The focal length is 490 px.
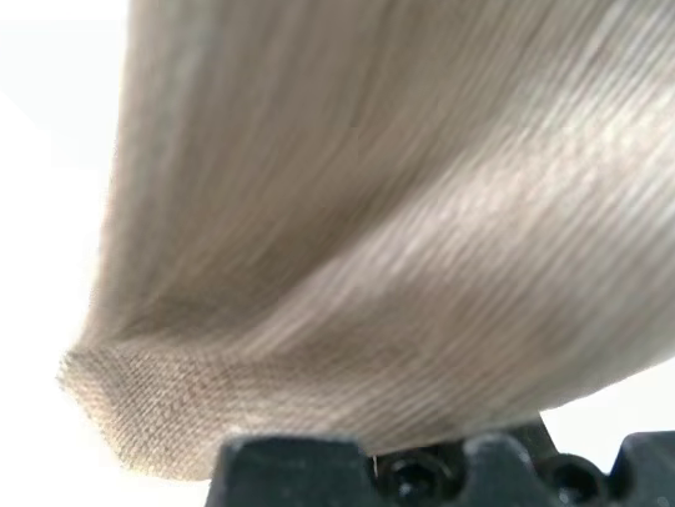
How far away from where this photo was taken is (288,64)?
0.06 m

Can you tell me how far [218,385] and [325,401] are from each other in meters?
0.02

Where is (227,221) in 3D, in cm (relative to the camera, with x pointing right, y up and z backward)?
(-1.5, 0.4, -6.9)

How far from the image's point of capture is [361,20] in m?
0.06

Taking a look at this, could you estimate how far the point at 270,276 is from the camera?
0.243 ft

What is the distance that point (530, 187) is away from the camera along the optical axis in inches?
2.52

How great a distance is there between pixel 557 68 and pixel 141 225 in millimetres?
57

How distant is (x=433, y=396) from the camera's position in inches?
2.77

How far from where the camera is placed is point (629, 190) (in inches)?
2.39

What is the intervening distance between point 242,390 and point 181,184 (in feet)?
0.11

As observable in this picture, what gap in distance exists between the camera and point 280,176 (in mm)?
67

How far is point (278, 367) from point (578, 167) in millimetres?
50

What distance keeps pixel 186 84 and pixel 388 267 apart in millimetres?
34

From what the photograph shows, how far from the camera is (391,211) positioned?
0.07m

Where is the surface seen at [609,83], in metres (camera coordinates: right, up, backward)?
(0.034, 0.021, -0.061)

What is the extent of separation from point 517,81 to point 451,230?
2.1 cm

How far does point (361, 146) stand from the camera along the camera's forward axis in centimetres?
6.7

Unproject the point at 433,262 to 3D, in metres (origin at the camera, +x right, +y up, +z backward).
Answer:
(0.013, -0.001, -0.066)
